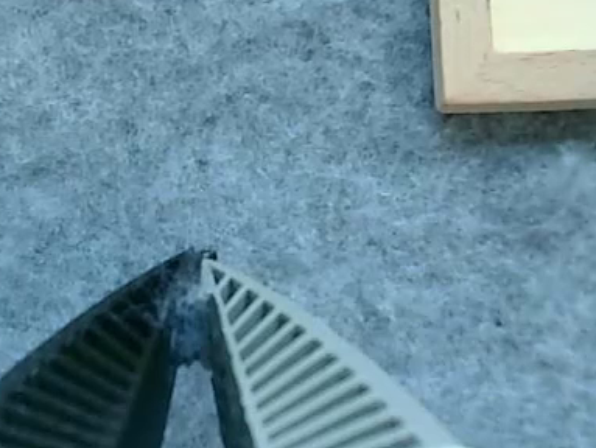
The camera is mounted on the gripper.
<question>What's the 3D distance the spot at x=336, y=441 to the spot at x=182, y=413?
A: 55 mm
B: 96 mm
C: 31 mm</question>
<answer>A</answer>
<question>Of the spot at x=478, y=187 and the spot at x=84, y=336, which lies nearer to the camera?
A: the spot at x=84, y=336
B: the spot at x=478, y=187</question>
<answer>A</answer>
<question>The spot at x=336, y=441 and the spot at x=182, y=413: which is further from the camera?
A: the spot at x=182, y=413
B: the spot at x=336, y=441</question>
<answer>A</answer>
<question>How distant is the spot at x=84, y=336 from the spot at x=478, y=187?
A: 77 mm
B: 169 mm</question>
<answer>A</answer>
<question>camera to the spot at x=574, y=245 distance pls
A: 63 mm
B: 137 mm</question>
<answer>B</answer>
<question>Report the point-to-point distance between the spot at x=217, y=128 and the spot at x=504, y=280.
A: 116 mm
B: 61 mm
C: 32 mm
D: 17 mm</question>
<answer>B</answer>
<question>Quick one: depth of the spot at x=504, y=280?
A: 70 mm
B: 136 mm</question>
<answer>B</answer>
<question>Is the spot at x=217, y=128 less than 300 mm from the camera?
A: No
B: Yes</question>
<answer>B</answer>
